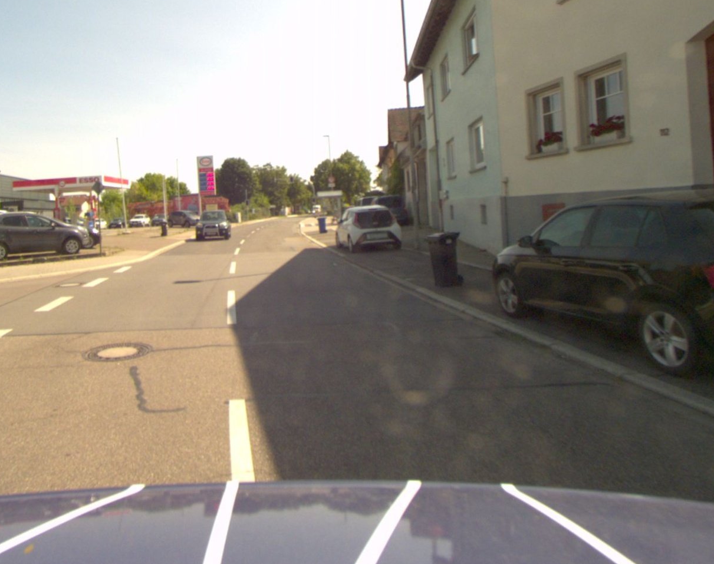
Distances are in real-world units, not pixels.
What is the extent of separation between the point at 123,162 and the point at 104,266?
76.7 ft

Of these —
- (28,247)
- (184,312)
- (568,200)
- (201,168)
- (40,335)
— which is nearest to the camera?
(40,335)

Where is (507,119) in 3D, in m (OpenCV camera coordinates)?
(3.11, -3.62, 12.58)

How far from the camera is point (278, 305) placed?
954 centimetres

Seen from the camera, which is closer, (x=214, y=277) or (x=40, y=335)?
(x=40, y=335)

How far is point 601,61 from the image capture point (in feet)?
32.2

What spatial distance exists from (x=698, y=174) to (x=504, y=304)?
3.45 meters

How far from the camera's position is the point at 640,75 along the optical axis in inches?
360

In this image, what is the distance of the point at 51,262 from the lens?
16880 mm

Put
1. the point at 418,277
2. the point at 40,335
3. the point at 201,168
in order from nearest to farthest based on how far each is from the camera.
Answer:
the point at 40,335 < the point at 418,277 < the point at 201,168

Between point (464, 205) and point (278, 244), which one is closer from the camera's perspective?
point (464, 205)

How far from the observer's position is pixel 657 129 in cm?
905

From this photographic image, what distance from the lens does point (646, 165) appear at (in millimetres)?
9318

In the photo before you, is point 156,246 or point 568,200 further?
point 156,246

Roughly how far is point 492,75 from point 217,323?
9.03 metres

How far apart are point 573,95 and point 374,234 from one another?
25.8 ft

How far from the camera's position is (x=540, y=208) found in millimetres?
11793

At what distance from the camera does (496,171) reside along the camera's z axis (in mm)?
13484

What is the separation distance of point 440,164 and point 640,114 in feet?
42.0

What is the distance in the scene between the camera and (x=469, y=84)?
51.1 ft

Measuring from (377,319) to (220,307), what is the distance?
9.34ft

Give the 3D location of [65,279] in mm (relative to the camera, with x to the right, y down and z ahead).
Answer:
(-8029, 9, 13419)

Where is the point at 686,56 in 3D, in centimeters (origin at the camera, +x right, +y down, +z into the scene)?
(438, -318, 836)
